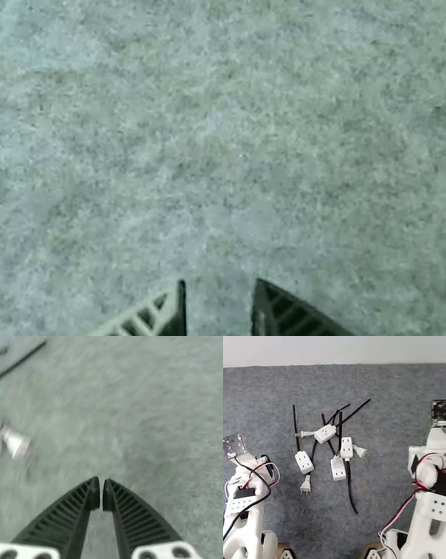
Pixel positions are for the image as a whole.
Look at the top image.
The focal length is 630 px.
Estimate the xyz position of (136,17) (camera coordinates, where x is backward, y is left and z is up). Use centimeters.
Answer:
(-20.9, 2.8, 4.9)

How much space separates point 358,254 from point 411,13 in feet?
0.316

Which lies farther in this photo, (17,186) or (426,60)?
(426,60)

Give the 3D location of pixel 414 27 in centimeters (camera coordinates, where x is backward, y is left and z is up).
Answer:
(-22.5, -6.8, 5.0)

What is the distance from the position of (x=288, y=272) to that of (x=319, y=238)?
0.015 meters

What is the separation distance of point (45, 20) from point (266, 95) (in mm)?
74

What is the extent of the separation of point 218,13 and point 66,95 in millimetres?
59

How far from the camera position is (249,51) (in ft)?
0.689

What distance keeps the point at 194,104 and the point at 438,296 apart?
3.68 inches

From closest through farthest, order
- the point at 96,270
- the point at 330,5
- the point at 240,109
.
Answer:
the point at 96,270 < the point at 240,109 < the point at 330,5

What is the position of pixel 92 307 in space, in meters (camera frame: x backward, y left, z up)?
(-0.167, 0.034, -0.037)

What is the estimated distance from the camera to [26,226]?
0.572 ft

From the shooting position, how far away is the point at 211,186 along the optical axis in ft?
0.613

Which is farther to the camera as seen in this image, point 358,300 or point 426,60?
point 426,60

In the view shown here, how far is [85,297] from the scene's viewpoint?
0.168 metres

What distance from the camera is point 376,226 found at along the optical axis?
0.619ft

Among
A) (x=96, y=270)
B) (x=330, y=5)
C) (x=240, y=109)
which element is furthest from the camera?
(x=330, y=5)

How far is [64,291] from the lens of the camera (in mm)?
168

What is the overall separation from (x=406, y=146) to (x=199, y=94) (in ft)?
0.226

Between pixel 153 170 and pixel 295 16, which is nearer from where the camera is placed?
pixel 153 170

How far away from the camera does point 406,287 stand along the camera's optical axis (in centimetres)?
18.1

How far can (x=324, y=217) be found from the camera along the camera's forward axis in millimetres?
187

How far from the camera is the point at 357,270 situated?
18.1cm
